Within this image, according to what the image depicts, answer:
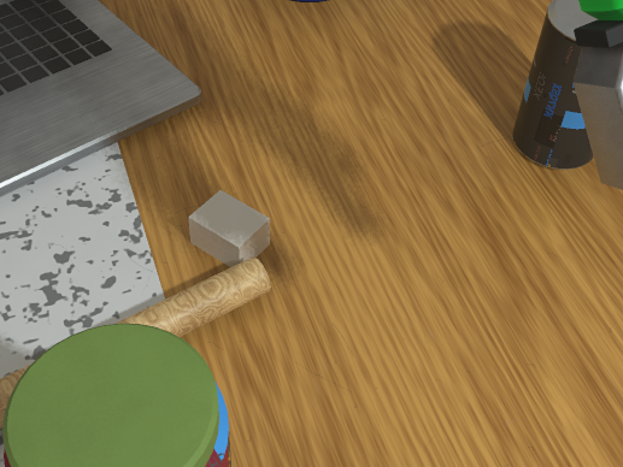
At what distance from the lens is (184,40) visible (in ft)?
2.395

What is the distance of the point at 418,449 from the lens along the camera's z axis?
0.481m

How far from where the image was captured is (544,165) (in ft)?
2.085

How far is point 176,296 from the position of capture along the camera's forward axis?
514 millimetres

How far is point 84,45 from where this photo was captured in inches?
27.45

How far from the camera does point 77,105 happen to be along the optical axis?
0.646 meters

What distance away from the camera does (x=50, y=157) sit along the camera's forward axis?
0.607m

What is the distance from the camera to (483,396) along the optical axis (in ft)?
1.657
